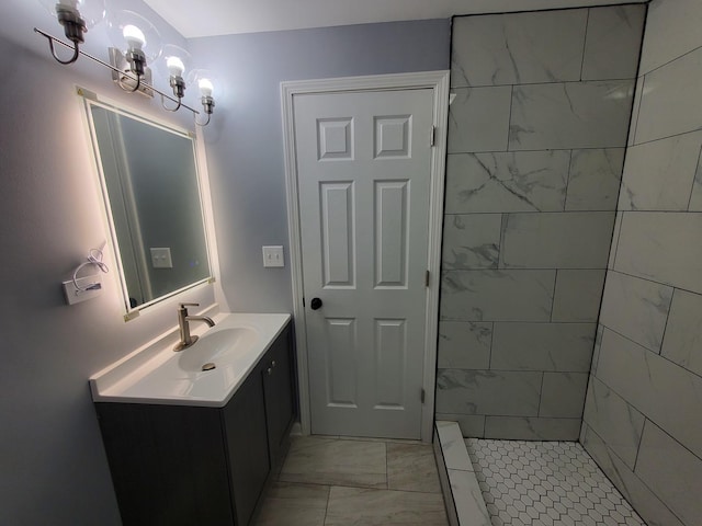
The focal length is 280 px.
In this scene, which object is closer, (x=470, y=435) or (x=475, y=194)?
(x=475, y=194)

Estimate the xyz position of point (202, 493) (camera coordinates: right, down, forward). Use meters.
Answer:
(-0.55, 0.86, 1.03)

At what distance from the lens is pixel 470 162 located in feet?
4.55

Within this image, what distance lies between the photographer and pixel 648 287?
1.20 m

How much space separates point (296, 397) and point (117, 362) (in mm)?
1006

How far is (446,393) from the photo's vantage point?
1.65m

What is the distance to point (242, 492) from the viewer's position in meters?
1.10

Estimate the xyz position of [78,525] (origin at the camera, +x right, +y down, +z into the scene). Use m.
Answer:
(-0.94, 0.90, 0.95)

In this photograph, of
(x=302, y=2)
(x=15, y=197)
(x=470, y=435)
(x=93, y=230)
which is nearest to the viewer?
(x=15, y=197)

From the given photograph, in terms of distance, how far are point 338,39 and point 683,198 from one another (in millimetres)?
1615

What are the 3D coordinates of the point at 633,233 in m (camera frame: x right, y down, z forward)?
(1.30, -0.13, 1.27)

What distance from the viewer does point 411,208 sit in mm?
1461

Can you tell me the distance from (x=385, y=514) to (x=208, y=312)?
1.39 m

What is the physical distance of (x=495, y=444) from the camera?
1.63 metres

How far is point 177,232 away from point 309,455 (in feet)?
4.84

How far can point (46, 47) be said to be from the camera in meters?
0.83

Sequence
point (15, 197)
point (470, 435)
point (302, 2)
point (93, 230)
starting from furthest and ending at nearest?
point (470, 435)
point (302, 2)
point (93, 230)
point (15, 197)

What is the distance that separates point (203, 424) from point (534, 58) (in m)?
2.07

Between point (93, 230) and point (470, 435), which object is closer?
point (93, 230)

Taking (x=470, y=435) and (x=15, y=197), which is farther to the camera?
(x=470, y=435)

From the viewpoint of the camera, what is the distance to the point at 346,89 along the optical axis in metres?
1.38

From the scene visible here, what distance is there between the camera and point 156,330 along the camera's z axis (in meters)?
1.24

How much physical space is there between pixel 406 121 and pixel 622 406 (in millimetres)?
1732
